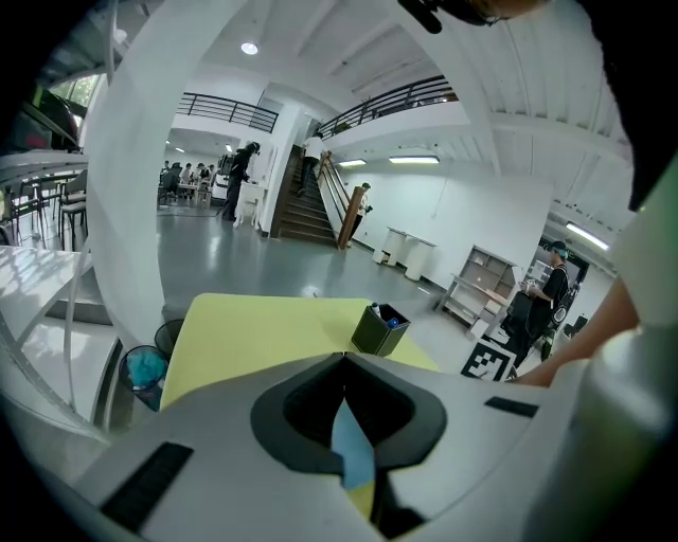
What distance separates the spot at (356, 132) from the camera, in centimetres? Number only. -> 286.6
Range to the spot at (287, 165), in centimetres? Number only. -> 204.0
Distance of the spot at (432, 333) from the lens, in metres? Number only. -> 1.798
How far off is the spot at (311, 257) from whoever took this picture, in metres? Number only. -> 2.187
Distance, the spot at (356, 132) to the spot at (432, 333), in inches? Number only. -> 161.6
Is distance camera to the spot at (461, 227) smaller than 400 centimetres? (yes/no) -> yes
